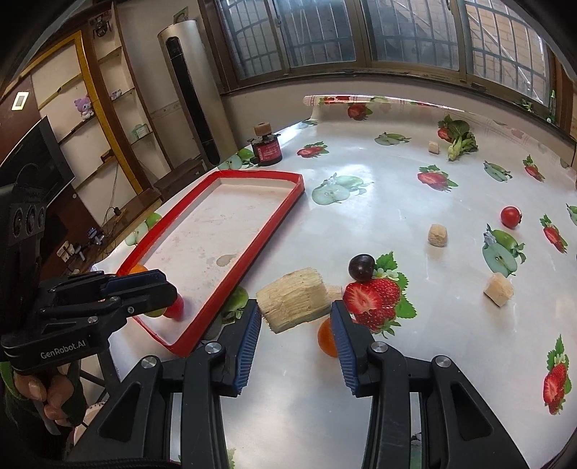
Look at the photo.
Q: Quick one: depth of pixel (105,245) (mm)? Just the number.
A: 1265
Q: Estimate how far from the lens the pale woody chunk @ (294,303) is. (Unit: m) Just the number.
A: 0.114
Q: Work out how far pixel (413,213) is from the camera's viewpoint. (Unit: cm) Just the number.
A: 26.9
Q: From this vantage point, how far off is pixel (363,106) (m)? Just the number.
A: 0.519
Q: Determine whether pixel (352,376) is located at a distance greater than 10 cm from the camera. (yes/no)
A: no
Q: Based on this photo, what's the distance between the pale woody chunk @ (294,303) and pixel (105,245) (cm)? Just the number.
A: 186.8
